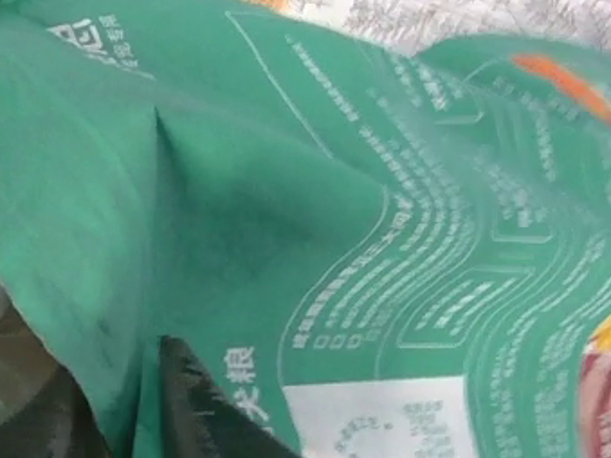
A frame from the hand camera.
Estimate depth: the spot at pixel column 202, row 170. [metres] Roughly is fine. approx. 0.15 metres
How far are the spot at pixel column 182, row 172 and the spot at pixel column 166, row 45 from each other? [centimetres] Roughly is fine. approx. 4 centimetres
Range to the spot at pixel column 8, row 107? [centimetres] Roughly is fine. approx. 13 centimetres
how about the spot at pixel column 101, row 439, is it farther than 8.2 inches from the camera nope
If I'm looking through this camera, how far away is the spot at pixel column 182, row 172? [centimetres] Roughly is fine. approx. 15 centimetres
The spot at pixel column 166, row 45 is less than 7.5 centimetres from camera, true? nope
